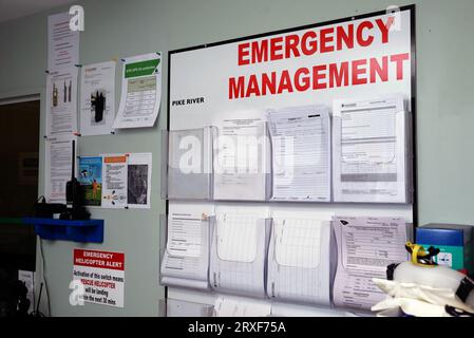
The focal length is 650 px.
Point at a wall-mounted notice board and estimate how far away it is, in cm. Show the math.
Pixel: (289, 105)
Opposite edges: (169, 113), (414, 117)
Size in pixels = √((414 - 169)² + (117 - 113)²) = 245 px
True size ≈ 78.3 cm
Depth = focal length · true size / size in pixels = 650 · 78.3 / 245 = 207.7 cm
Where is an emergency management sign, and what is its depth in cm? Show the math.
Pixel: (296, 67)
Opposite edges: (169, 90), (414, 45)
Size in pixels = √((414 - 169)² + (90 - 45)²) = 249 px
True size ≈ 81.8 cm
Depth = focal length · true size / size in pixels = 650 · 81.8 / 249 = 213.5 cm
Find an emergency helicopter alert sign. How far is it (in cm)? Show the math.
Pixel: (100, 276)
Opposite edges: (82, 249), (119, 306)
Size in pixels = √((119 - 82)² + (306 - 249)²) = 68 px
True size ≈ 26.6 cm
Depth = focal length · true size / size in pixels = 650 · 26.6 / 68 = 254.3 cm
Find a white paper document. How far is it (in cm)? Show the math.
Pixel: (370, 150)
Opposite edges: (370, 100), (371, 201)
Size in pixels = √((371 - 370)² + (201 - 100)²) = 101 px
True size ≈ 30.4 cm
Depth = focal length · true size / size in pixels = 650 · 30.4 / 101 = 195.6 cm
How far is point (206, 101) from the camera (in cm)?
231.1
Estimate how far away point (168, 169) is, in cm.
236.6
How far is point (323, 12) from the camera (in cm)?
211.5
